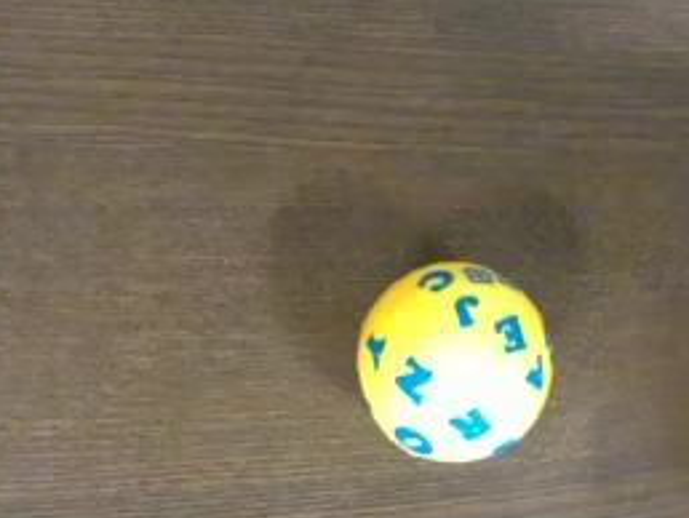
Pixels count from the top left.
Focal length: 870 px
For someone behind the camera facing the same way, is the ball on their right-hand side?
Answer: yes
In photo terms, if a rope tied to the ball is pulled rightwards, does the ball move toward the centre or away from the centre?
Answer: away from the centre
